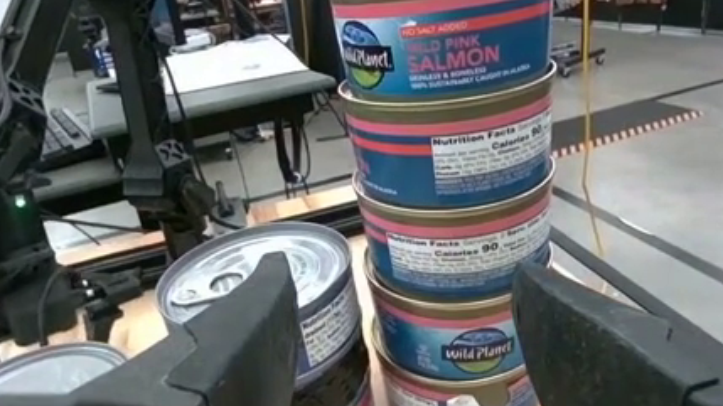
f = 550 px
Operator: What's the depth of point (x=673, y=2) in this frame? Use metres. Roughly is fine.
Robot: 5.27 metres
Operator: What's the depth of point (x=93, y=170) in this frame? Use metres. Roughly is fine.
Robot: 0.98 metres
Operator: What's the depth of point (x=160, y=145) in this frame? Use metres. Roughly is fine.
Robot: 0.65 metres
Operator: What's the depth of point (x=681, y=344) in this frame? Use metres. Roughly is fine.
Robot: 0.07 metres
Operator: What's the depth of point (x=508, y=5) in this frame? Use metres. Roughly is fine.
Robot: 0.17 metres
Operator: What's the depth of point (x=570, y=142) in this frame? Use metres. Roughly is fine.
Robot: 3.28 metres
